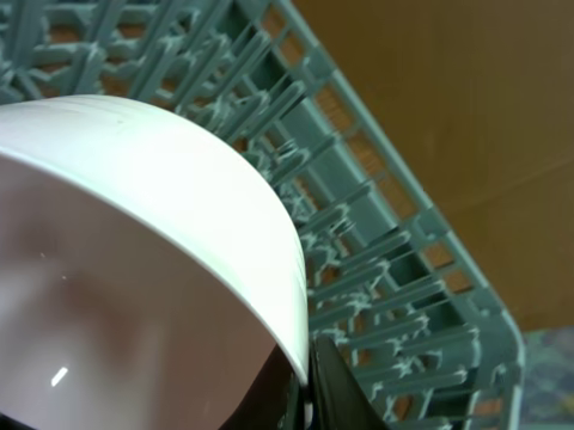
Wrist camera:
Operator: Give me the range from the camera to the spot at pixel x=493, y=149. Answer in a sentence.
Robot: Relative to the camera, the spot at pixel x=493, y=149 sits at a depth of 455mm.
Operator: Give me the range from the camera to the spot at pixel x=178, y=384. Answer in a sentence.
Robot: Relative to the camera, the spot at pixel x=178, y=384 sits at a depth of 150mm.
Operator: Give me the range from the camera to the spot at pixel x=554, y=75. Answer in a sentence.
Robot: Relative to the camera, the spot at pixel x=554, y=75 sits at a depth of 396mm.
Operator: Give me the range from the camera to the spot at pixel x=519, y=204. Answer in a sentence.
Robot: Relative to the camera, the spot at pixel x=519, y=204 sits at a depth of 463mm.
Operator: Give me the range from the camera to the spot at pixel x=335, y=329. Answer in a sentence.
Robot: Relative to the camera, the spot at pixel x=335, y=329 sits at a depth of 325mm.
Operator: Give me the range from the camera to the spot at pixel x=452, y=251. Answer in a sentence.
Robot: Relative to the camera, the spot at pixel x=452, y=251 sits at a depth of 359mm.
